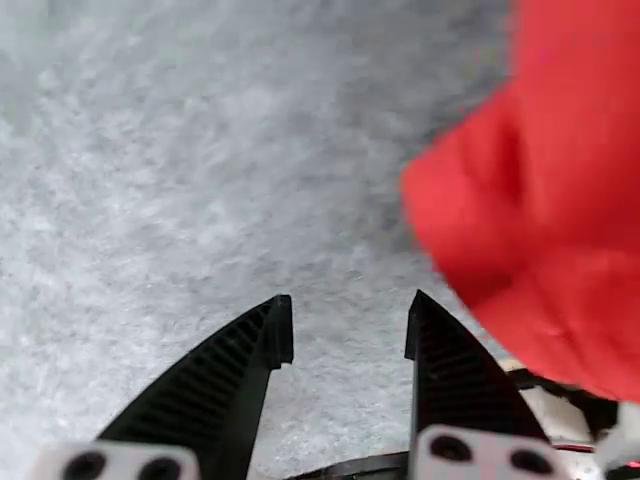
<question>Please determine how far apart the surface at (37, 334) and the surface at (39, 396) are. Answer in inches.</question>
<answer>Roughly 2.1 inches in a straight line.</answer>
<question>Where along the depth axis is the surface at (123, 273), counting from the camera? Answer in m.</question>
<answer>It's 0.185 meters away.</answer>
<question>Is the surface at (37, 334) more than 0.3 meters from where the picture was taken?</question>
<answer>No</answer>
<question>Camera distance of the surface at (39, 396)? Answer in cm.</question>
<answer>Its depth is about 24.4 centimeters.</answer>
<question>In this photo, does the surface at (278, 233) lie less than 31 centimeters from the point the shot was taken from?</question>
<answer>Yes</answer>
